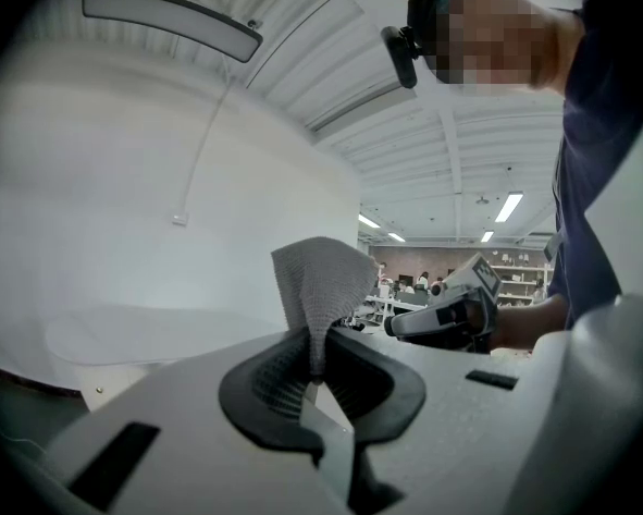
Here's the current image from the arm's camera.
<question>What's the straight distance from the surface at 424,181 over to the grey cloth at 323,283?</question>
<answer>272.4cm</answer>
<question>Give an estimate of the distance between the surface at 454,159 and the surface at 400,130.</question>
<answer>74.0cm</answer>
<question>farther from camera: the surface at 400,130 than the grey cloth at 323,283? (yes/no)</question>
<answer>yes</answer>
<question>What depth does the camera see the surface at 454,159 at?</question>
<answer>138.9cm</answer>
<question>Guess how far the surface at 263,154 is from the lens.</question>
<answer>108.6cm</answer>
